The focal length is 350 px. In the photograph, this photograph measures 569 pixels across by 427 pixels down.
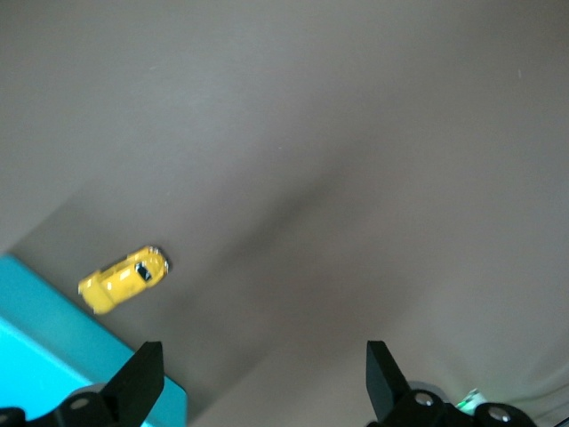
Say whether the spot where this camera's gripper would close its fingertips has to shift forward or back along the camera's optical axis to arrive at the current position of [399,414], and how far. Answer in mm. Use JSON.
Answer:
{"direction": "back", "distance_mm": 67}

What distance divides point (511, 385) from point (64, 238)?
2.387 ft

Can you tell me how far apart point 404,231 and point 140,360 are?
1.360 feet

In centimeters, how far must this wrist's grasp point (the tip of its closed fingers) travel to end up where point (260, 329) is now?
33.0

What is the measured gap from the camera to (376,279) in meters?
0.492

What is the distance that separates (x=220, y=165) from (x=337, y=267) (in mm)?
208

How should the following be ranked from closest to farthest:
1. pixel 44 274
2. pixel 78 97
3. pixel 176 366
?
1. pixel 78 97
2. pixel 44 274
3. pixel 176 366

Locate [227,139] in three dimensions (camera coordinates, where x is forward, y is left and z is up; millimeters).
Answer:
(411, 72, 93)

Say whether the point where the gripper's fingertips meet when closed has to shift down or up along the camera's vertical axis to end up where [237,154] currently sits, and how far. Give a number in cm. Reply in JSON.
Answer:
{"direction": "up", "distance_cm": 13.8}

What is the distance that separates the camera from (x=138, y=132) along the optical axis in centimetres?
39.2

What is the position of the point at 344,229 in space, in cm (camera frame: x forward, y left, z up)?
(46.5, -7.7, -1.7)

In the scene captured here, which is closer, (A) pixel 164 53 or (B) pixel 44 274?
(A) pixel 164 53

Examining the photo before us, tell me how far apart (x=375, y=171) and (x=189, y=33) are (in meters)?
0.275

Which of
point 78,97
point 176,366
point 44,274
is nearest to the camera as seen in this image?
point 78,97

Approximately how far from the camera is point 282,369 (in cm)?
50.2

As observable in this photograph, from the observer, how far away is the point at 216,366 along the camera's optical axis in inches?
19.00

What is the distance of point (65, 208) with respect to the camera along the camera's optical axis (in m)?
0.399

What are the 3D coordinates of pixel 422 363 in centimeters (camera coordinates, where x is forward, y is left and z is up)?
(54.4, -21.5, -23.2)

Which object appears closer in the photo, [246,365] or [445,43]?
[445,43]

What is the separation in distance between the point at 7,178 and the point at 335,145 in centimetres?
37.9

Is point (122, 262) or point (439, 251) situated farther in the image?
point (439, 251)

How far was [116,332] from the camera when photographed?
44.6 cm

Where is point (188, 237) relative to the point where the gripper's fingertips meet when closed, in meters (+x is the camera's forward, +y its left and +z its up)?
(0.268, 0.114, 0.036)

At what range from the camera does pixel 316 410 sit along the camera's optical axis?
1.741 ft

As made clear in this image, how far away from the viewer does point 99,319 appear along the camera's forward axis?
17.23 inches

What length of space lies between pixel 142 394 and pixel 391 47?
1.433 feet

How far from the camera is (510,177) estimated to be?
490 millimetres
